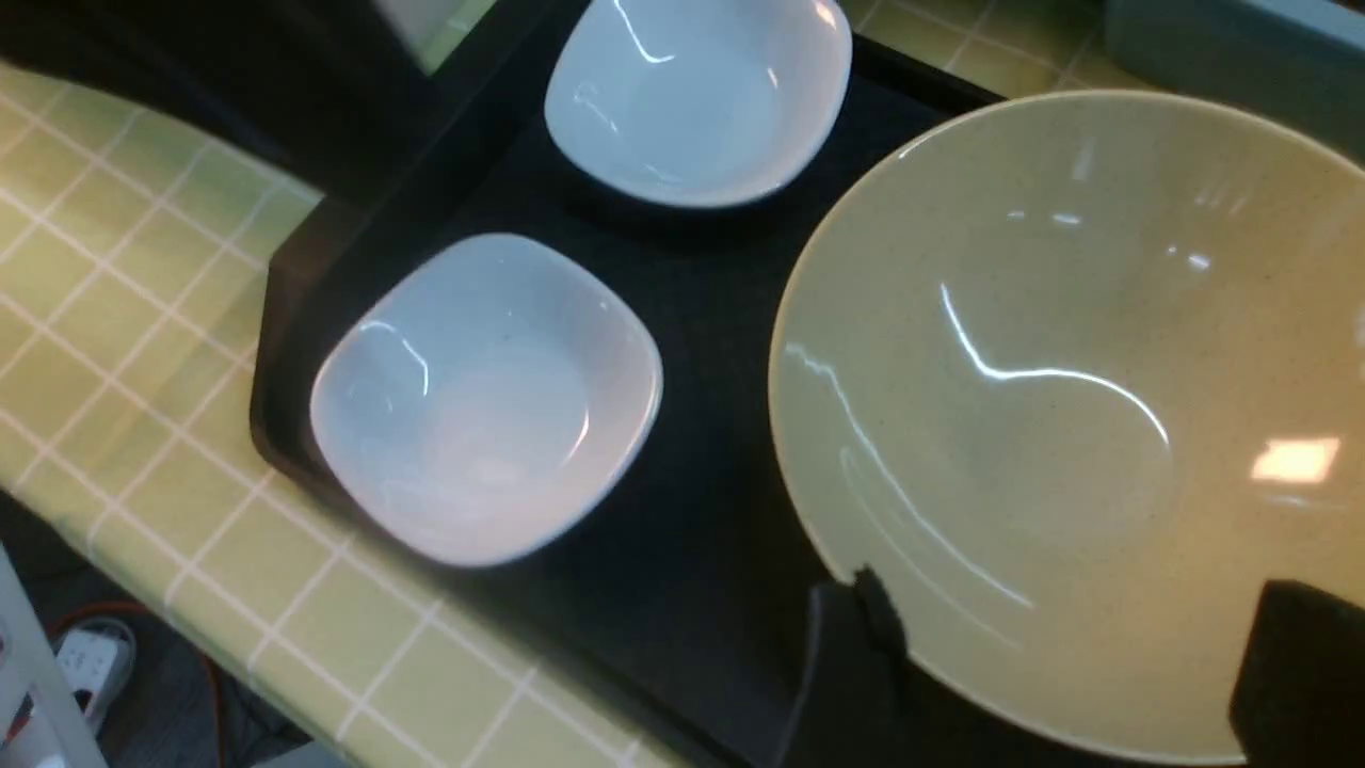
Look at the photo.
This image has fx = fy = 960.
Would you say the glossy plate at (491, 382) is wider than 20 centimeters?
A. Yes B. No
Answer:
B.
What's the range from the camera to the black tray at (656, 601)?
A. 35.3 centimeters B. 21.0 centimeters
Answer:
A.
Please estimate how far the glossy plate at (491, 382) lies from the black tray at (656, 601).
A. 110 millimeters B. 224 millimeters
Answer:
A.
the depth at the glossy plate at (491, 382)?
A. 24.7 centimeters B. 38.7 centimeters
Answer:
B.
